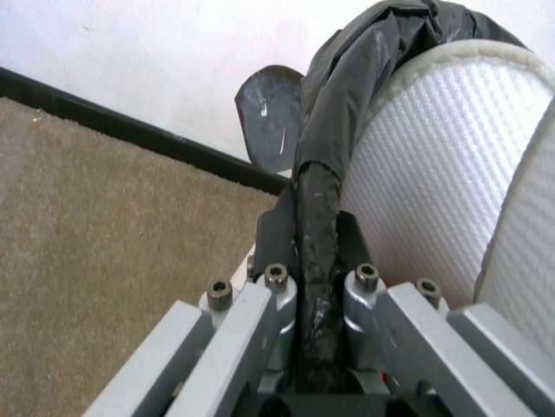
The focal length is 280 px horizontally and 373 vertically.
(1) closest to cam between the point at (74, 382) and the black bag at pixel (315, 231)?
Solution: The black bag at pixel (315, 231).
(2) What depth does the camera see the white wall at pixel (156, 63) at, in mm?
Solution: 428 millimetres.
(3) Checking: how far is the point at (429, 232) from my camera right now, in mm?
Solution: 157 millimetres.
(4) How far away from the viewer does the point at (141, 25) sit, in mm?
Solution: 383 millimetres.
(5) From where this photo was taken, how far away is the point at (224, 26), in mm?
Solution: 376 millimetres.
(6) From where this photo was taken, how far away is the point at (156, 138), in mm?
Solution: 545 millimetres.
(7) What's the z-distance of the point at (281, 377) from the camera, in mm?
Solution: 90 millimetres.
